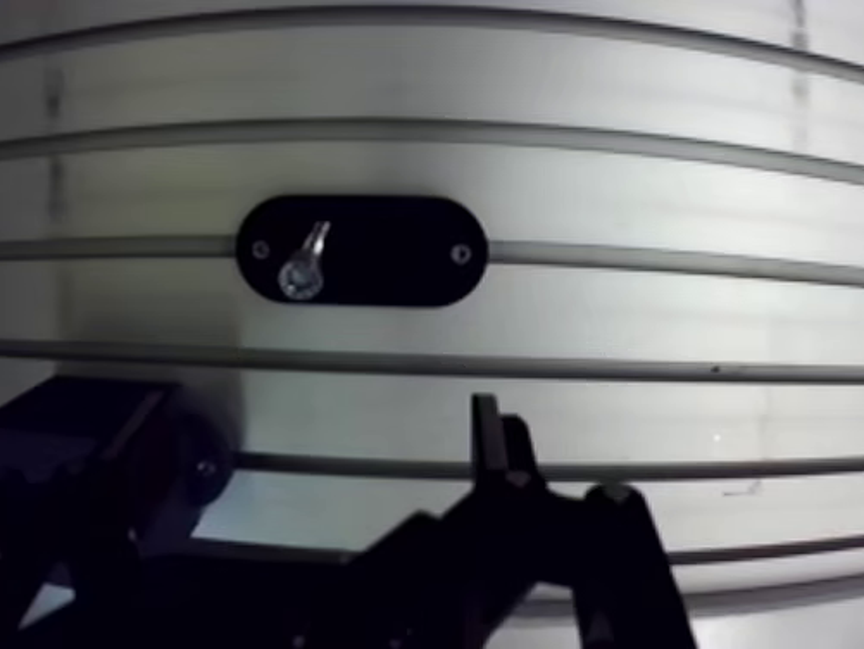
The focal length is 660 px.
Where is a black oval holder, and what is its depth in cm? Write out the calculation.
Pixel: (406, 244)
Edges: (235, 248), (487, 253)
Size in pixels = √((487 − 235)² + (253 − 248)²) = 252 px
Actual size ≈ 10.5 cm
Distance = focal length × actual size ÷ size in pixels = 660 × 10.5 ÷ 252 = 27.5 cm
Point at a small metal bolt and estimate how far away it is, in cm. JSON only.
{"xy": [463, 252], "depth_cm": 26.7}
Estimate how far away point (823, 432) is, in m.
0.296
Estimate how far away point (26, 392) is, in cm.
26.5
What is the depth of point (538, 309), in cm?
28.2
